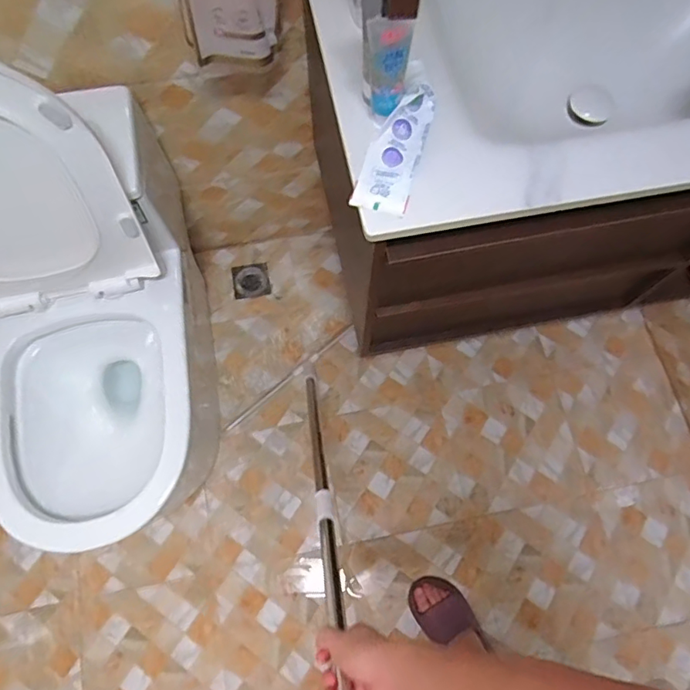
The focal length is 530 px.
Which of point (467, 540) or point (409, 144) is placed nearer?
point (409, 144)

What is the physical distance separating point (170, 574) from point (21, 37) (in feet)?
3.48

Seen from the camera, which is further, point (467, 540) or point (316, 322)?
point (316, 322)

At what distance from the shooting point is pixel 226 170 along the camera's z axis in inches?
46.11

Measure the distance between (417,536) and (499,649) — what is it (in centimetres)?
28.6

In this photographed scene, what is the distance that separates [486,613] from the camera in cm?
116.8

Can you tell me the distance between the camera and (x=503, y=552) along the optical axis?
1204 mm

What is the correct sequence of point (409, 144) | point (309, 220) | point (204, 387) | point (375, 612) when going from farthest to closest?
point (309, 220), point (204, 387), point (375, 612), point (409, 144)

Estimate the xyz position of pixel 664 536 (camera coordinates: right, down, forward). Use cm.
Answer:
(72.7, 43.5, 120.9)

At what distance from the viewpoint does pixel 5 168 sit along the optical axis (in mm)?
747

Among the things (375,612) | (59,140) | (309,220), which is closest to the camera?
(59,140)

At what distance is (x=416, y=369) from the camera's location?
1342mm

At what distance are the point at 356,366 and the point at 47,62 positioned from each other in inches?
33.96

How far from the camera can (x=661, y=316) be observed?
4.421 feet

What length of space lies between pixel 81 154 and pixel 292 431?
2.530ft

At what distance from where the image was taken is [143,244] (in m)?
0.89

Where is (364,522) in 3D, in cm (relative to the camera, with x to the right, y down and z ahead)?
(4.5, 41.1, 122.6)

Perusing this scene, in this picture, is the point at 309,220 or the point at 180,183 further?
the point at 309,220

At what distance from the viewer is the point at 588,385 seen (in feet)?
4.33

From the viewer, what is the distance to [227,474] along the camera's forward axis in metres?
1.26

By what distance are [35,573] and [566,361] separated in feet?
4.45

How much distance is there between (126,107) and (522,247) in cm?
67.9

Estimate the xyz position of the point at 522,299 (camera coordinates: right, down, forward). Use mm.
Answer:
(305, -78, 915)
